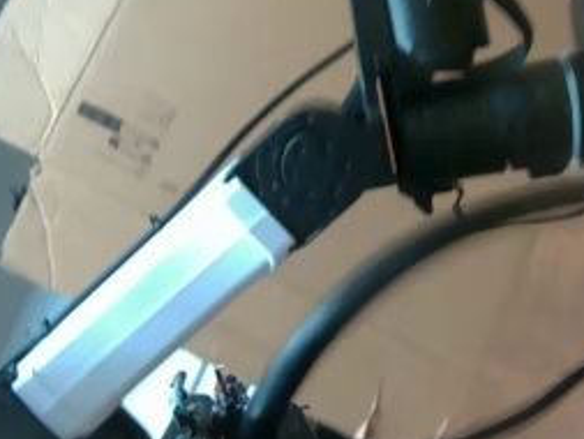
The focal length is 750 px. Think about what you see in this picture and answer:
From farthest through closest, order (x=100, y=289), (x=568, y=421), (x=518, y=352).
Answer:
(x=518, y=352), (x=568, y=421), (x=100, y=289)

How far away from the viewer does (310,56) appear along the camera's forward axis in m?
1.035

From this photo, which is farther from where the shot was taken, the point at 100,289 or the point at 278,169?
the point at 100,289

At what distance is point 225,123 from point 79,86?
208mm

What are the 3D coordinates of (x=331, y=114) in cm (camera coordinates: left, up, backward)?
(-2.0, 5.4, -38.0)

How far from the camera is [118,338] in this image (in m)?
0.414

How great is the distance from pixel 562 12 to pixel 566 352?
488 mm

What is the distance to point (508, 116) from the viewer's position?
0.378 m

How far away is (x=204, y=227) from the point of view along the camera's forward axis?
15.64 inches

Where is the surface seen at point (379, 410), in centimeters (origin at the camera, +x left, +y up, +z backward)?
(-11.8, -25.6, -104.7)

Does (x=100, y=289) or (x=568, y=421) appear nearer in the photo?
(x=100, y=289)

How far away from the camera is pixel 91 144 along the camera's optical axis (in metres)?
1.017

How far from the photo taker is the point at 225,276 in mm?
403

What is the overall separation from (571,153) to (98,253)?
0.757 m

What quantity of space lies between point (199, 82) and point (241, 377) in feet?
1.331

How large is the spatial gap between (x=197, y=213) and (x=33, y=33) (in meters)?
0.738

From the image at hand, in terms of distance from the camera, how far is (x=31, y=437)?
414mm

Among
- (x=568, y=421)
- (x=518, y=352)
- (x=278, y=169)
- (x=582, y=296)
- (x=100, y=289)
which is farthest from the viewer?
(x=518, y=352)

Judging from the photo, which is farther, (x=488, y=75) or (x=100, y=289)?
(x=100, y=289)

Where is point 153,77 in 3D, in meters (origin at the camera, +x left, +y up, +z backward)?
(0.193, 0.198, -1.024)

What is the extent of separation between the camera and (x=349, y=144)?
1.239 feet

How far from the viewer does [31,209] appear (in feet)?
3.313

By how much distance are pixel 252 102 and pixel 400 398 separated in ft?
1.480
